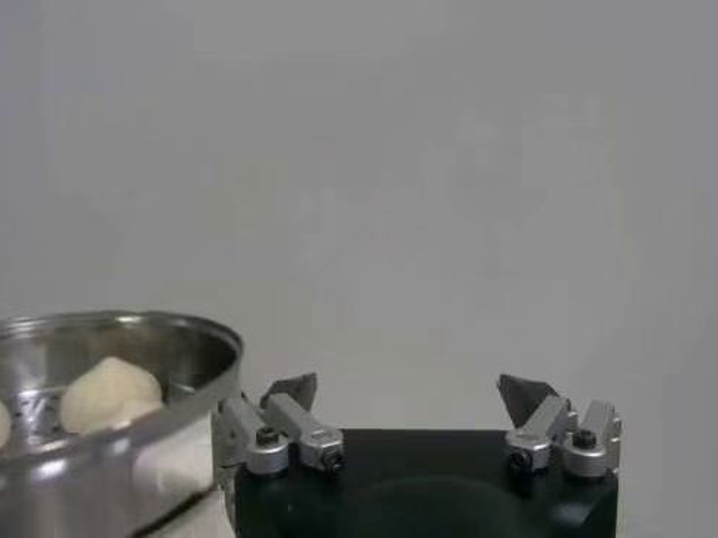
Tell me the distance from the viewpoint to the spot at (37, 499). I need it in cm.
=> 24.2cm
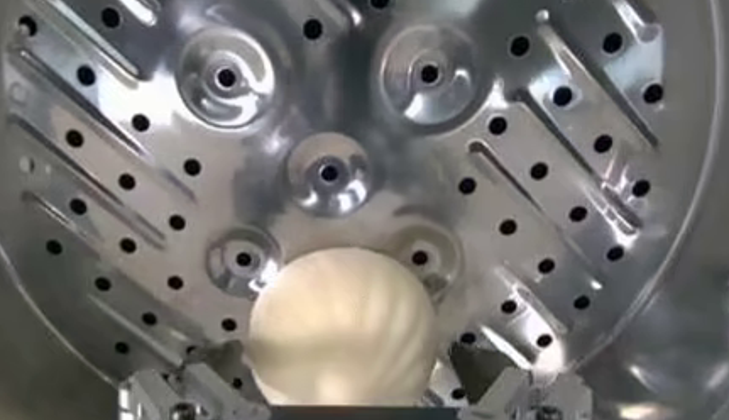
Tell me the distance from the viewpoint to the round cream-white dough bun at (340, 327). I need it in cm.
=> 22.3cm
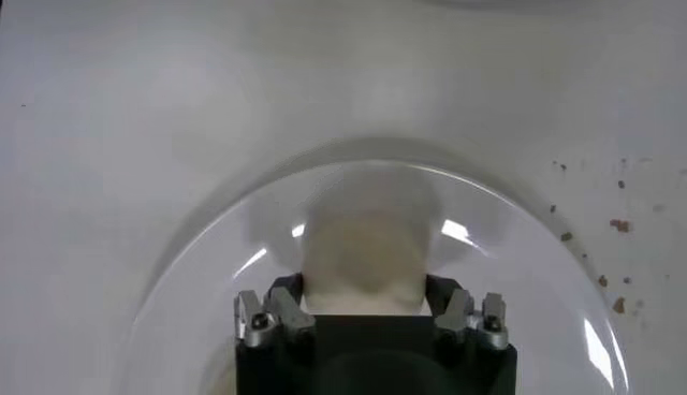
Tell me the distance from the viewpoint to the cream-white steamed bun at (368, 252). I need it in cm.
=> 22.4cm
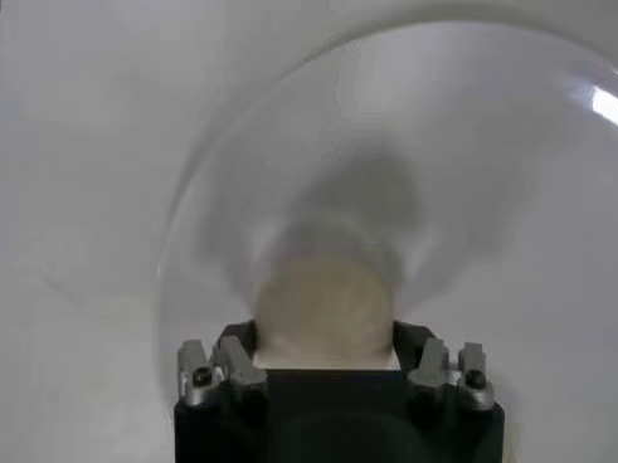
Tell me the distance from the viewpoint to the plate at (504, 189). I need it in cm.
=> 23.2cm
